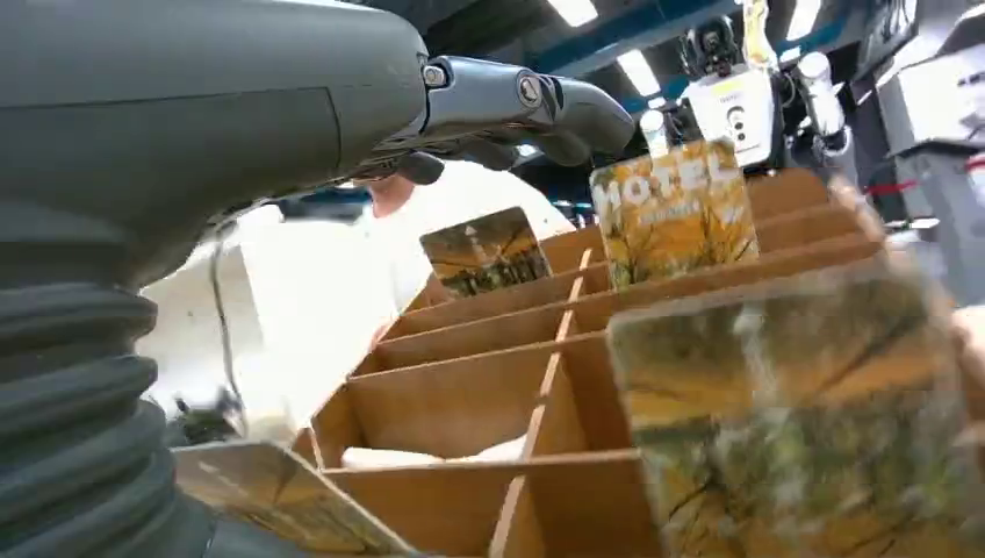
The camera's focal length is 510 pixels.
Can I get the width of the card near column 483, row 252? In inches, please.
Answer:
1.3
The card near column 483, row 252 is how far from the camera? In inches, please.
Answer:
8.6
